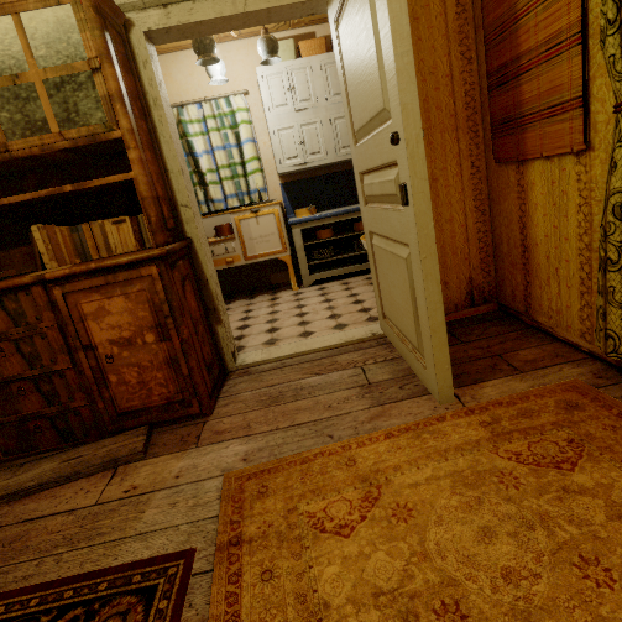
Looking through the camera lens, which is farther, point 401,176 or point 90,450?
point 90,450

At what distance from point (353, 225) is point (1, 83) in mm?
3832

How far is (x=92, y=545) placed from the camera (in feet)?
4.92

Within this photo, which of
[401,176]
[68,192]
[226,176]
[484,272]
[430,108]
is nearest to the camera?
[401,176]

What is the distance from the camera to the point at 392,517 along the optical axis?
51.8 inches

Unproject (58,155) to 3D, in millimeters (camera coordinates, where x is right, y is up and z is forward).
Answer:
(-1333, 827, 2082)

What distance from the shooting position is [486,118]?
96.3 inches

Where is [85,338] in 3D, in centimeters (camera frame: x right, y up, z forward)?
(-117, -14, 208)

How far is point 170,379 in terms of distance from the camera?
2176 mm

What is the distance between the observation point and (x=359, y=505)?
55.0 inches

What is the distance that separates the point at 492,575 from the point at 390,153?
1556 mm

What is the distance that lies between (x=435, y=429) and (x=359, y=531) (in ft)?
1.93

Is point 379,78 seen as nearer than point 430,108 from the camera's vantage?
Yes

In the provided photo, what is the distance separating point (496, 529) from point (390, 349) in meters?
1.46

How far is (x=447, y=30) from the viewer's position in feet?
7.67

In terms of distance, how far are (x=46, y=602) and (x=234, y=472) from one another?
27.6 inches

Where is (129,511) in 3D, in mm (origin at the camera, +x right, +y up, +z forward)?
(-736, -809, 1638)

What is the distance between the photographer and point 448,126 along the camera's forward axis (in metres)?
2.49

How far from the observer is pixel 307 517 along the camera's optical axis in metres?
1.39

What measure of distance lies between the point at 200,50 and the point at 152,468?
3135mm

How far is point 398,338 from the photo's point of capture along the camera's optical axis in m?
2.38

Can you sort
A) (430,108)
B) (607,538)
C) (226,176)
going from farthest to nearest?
1. (226,176)
2. (430,108)
3. (607,538)

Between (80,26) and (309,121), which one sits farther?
(309,121)
